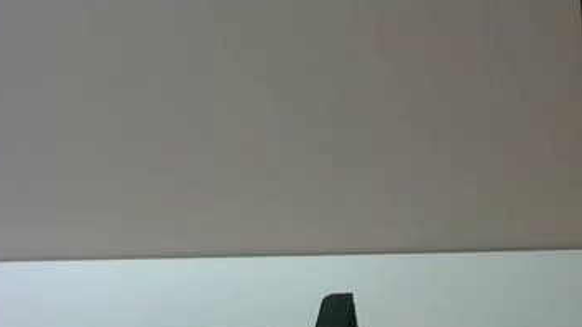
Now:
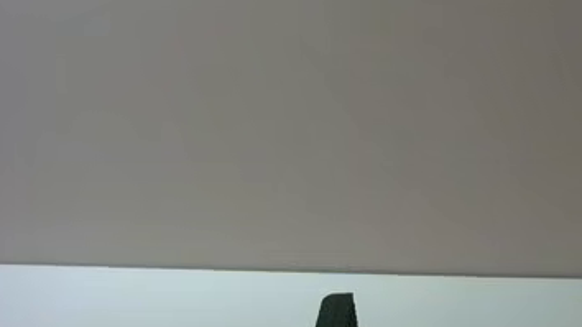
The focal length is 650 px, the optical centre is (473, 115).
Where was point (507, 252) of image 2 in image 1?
[435, 227]
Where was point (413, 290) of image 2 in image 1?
[338, 270]
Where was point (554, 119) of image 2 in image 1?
[482, 89]
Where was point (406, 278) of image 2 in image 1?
[331, 258]
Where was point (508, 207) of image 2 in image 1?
[436, 181]
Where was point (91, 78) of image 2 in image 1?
out of view
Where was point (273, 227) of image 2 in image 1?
[187, 210]
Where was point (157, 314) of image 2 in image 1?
[57, 308]
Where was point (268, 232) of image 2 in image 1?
[181, 215]
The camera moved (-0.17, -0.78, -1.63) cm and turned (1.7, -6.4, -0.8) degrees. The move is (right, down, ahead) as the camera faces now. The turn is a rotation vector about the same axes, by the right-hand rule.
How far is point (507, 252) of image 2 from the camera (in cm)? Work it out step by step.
Same point in image 1: (435, 227)
Lens distortion: small
Without the rotation = (435, 227) rotated by (-1.7, 6.4, 0.8) degrees = (506, 247)
Disparity in y = 247 - 252 = -5 px, too small to triangulate
Depth ≈ 54.7 cm
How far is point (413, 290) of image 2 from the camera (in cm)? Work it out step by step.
Same point in image 1: (338, 270)
Lens distortion: small
Without the rotation = (338, 270) rotated by (-1.7, 6.4, 0.8) degrees = (409, 286)
Disparity in x = 409 - 413 = -4 px, too small to triangulate
Depth ≈ 55.9 cm
